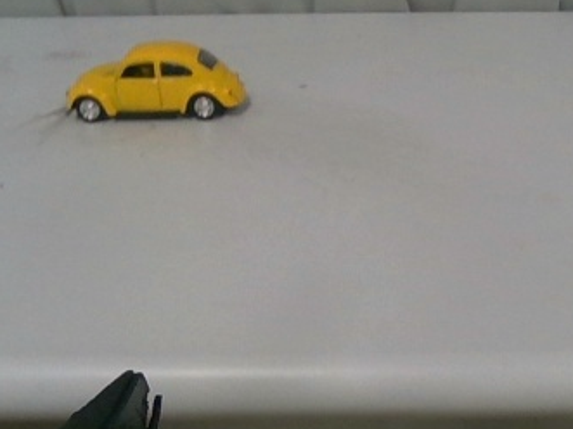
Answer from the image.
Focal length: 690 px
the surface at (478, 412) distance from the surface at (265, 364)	88 millimeters
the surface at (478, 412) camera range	268 millimeters
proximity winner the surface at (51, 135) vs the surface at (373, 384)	the surface at (373, 384)
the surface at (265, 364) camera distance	283 millimeters
